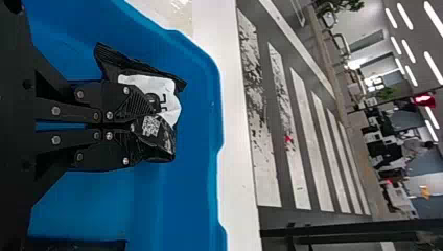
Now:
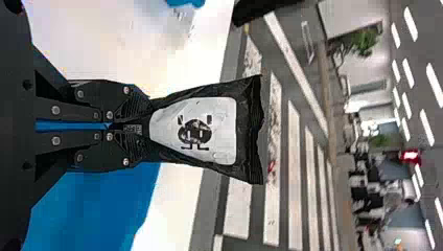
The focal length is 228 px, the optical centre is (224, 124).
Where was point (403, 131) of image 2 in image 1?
[409, 78]
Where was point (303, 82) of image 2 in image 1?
[300, 47]
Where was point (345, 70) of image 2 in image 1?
[338, 29]
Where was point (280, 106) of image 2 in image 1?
[284, 74]
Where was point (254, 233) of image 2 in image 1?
[285, 200]
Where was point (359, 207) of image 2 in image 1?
[379, 161]
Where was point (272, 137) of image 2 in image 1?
[282, 106]
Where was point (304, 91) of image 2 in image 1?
[303, 56]
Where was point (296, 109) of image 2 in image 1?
[299, 75]
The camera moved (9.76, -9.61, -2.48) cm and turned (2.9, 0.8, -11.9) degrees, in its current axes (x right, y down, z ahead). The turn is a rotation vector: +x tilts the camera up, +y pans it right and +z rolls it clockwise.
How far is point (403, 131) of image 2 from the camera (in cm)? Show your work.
Match in image 1: (409, 78)
Lens distortion: small
With the camera's turn undone = (409, 78) rotated by (-2.9, -0.8, 11.9) degrees = (407, 128)
Shift in x = 407 - 403 = 4 px, too small to triangulate
Depth by eye ≈ 591.9 cm
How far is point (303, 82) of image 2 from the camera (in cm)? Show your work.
Match in image 1: (300, 47)
Lens distortion: small
With the camera's turn undone = (300, 47) rotated by (-2.9, -0.8, 11.9) degrees = (308, 76)
Shift in y = 76 - 82 = -6 px, too small to triangulate
Depth by eye ≈ 477.8 cm
